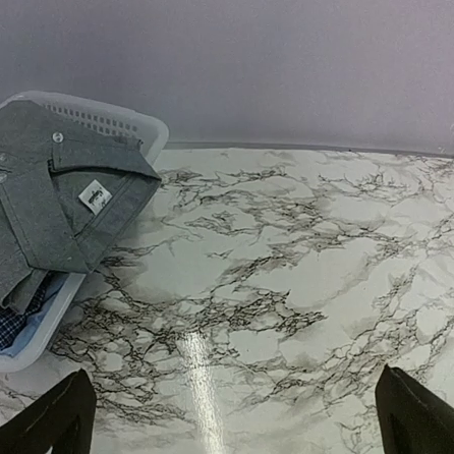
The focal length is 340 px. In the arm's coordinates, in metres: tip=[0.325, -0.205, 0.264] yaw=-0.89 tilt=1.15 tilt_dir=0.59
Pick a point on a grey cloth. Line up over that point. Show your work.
Grey cloth: pixel (5, 220)
Going straight down, the gripper lands at: (186, 441)
Gap right in the image ≈ -0.172 m
Gap up in the image ≈ 0.138 m
Image right, in the arm's axes = (cos(yaw), sin(yaw)) = (cos(-0.89), sin(-0.89)) = (0.629, -0.777)
Image up, in the arm's axes = (-sin(yaw), cos(yaw)) = (0.777, 0.629)
Move = gap right * image right + gap up * image up = -0.172 * (0.629, -0.777) + 0.138 * (0.777, 0.629) = (-0.001, 0.220) m
Target = tip + move = (0.325, -0.205) + (-0.001, 0.220) = (0.324, 0.015) m
Distance to move = sqrt((-0.001)^2 + 0.220^2) = 0.220 m
Already lined up (within 0.02 m)? 0.220 >= 0.02, so no
